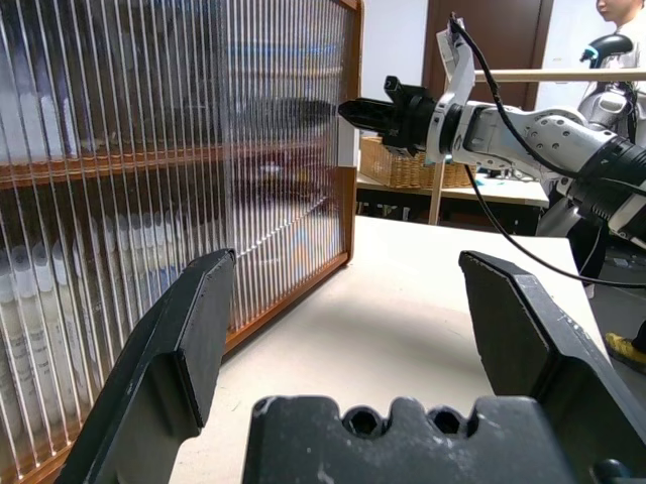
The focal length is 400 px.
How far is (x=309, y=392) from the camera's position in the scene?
283 mm

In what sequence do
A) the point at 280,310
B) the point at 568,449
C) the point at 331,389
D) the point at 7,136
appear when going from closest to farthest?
the point at 568,449 < the point at 7,136 < the point at 331,389 < the point at 280,310

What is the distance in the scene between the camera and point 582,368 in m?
0.07

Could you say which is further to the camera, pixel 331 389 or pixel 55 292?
pixel 331 389

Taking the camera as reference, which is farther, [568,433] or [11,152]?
[11,152]

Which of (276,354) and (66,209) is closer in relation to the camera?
(66,209)

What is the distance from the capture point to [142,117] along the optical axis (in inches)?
9.08

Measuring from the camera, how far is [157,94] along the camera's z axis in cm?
23.8

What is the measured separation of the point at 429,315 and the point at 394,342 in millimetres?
66

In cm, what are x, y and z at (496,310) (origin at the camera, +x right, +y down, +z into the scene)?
(3.9, 1.5, 8.9)

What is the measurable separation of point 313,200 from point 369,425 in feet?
1.21

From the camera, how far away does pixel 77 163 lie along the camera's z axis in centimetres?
20.1

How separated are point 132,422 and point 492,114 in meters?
0.38

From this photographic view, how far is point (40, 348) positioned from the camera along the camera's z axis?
7.71 inches

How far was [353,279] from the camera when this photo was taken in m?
0.49

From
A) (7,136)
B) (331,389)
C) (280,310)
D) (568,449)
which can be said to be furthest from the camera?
(280,310)

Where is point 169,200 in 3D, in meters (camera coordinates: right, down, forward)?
(-0.100, -0.029, 0.256)

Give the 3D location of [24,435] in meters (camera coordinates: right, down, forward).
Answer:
(-0.149, 0.095, 0.195)

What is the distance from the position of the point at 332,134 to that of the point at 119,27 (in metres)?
0.25

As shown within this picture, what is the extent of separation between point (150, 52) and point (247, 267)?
0.576ft

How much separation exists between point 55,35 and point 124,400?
0.20 m

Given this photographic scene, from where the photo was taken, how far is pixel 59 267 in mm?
198

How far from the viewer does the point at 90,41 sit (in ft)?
0.65
